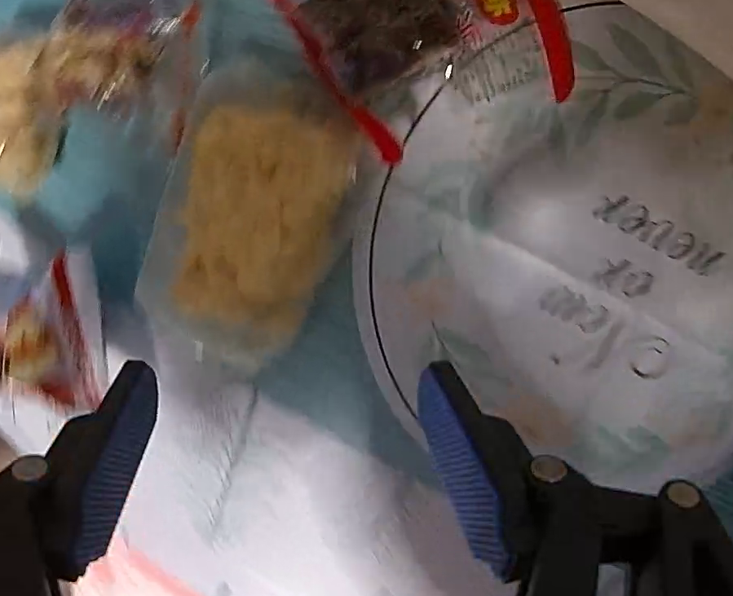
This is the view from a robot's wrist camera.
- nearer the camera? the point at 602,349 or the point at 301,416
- Comparing how far the point at 602,349 and the point at 301,416 are from the camera, the nearer is the point at 602,349.
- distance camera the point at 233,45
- The estimated depth of the point at 233,45 from the camera is 17.2 centimetres.
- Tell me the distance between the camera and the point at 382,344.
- In camera coordinates, the point at 382,344 has a depth of 19.8 centimetres.
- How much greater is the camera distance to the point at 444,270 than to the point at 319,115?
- Seen from the camera, the point at 444,270 lies further off than the point at 319,115 by about 3.2 centimetres.
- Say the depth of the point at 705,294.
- The point at 705,294 lies at roughly 15.1 centimetres from the camera.
